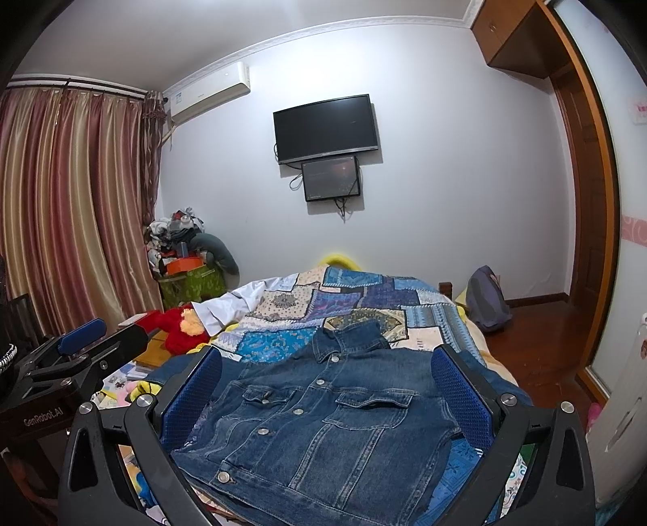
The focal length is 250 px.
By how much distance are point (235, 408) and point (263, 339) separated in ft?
0.98

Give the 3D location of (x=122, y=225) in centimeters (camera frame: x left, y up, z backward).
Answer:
(169.6, 39.7, -151.9)

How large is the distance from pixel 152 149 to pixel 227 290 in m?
1.63

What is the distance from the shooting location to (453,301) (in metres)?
1.77

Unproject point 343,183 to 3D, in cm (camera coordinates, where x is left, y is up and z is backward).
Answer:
(-12.0, 62.9, -166.2)

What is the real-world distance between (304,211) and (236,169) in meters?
0.70

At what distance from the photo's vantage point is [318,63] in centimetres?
147.8

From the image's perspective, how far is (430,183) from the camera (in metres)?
1.60

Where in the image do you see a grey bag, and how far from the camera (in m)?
(485, 300), 1.471 m

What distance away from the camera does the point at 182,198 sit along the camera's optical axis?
80.01 inches

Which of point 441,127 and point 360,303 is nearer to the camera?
point 360,303

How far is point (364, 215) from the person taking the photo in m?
1.77

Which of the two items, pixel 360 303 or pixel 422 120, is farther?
pixel 422 120

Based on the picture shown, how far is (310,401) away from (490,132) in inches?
81.35

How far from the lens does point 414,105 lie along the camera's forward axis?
1451 millimetres

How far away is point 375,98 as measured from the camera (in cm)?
149.5

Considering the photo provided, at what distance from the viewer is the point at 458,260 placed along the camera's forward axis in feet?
5.58

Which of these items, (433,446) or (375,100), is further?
(375,100)
